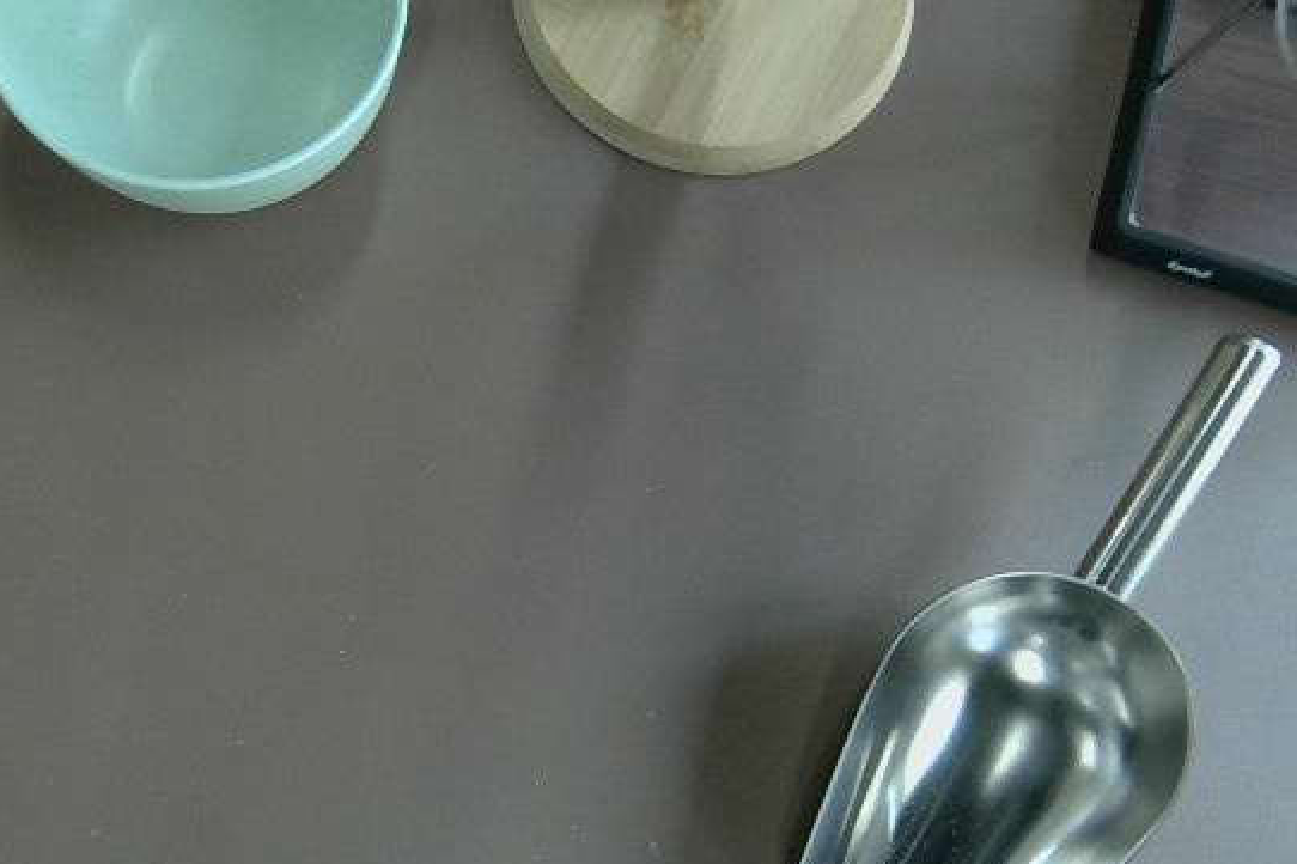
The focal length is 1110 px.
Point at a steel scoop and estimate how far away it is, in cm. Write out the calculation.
Pixel: (1018, 747)
Edge pixels: (935, 605), (1189, 733)
Size in pixels = sqrt((1189 - 935)^2 + (733 - 605)^2) = 284 px
Physical size ≈ 8.4 cm
Depth = focal length * physical size / size in pixels = 1110 * 8.4 / 284 = 32.8 cm
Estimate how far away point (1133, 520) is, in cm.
34.3
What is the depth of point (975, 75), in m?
0.42
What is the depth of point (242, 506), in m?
0.38
